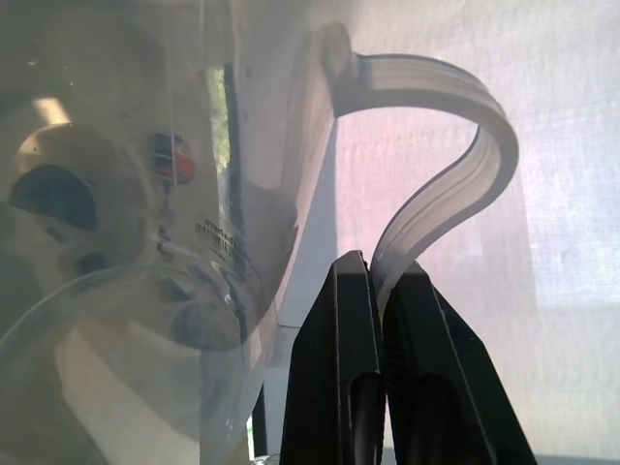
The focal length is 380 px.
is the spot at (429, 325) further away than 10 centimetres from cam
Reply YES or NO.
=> NO.
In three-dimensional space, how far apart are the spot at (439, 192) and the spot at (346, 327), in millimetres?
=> Approx. 31 millimetres.
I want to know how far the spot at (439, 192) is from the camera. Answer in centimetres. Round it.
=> Approx. 7 centimetres.
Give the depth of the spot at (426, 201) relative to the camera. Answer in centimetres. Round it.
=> Approx. 7 centimetres.
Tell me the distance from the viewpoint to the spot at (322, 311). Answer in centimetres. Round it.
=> Approx. 7 centimetres.
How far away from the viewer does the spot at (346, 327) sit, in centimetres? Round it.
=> Approx. 7 centimetres.
